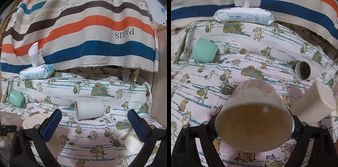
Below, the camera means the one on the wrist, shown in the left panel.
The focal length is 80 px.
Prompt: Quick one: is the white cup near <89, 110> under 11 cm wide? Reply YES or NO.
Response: YES

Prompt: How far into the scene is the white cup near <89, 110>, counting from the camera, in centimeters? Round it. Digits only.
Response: 29

